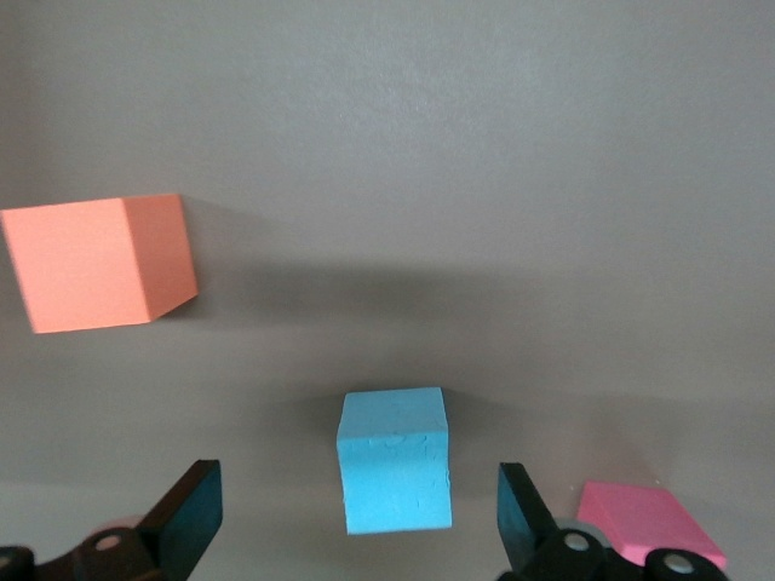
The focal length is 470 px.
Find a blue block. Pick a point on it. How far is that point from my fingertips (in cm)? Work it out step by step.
Where the fingertips would meet: at (361, 473), depth ~ 16.4 cm
Blue block: at (394, 435), depth ~ 24.8 cm
Forward = object depth - fingertip depth = 24.8 - 16.4 = 8.4 cm
Right of the fingertips ~ 1.2 cm
Down from the fingertips ~ 1.2 cm
Total distance = sqrt(forward**2 + right**2 + down**2) = sqrt(8.4**2 + 1.2**2 + 1.2**2) = 8.6 cm
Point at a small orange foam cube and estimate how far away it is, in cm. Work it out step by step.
Pixel: (98, 263)
Edges: (93, 201), (106, 326)
Span in the image = sqrt((106 - 93)**2 + (326 - 201)**2) = 126 px
Physical span ~ 6.0 cm
Distance from the camera = focal length * physical span / span in the image = 470 * 6.0 / 126 = 22.4 cm
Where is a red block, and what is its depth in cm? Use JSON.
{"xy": [642, 519], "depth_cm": 28.6}
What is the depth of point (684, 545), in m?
0.27
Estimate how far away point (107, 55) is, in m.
0.26
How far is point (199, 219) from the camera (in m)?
0.28
